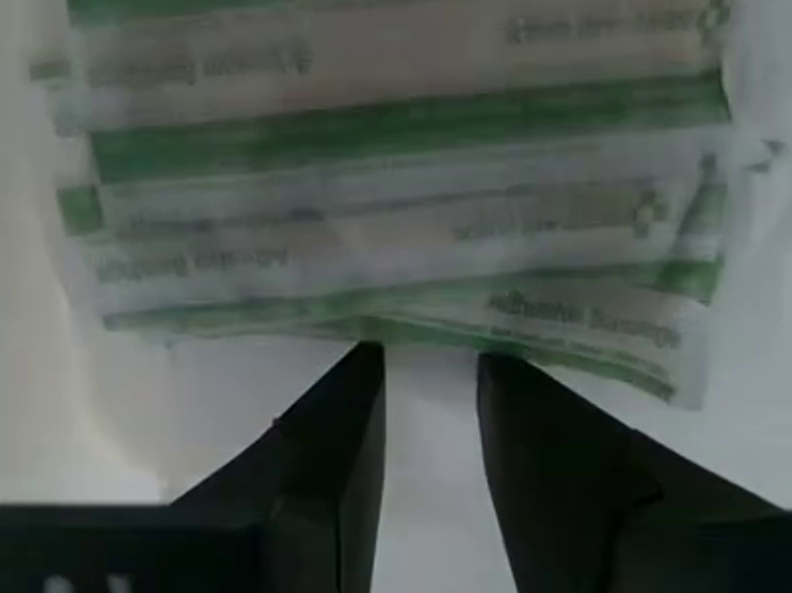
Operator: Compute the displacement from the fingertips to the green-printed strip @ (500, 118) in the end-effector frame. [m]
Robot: Relative to the jaws and in their own frame, the green-printed strip @ (500, 118) is 0.007 m right, 0.044 m up and 0.002 m back.
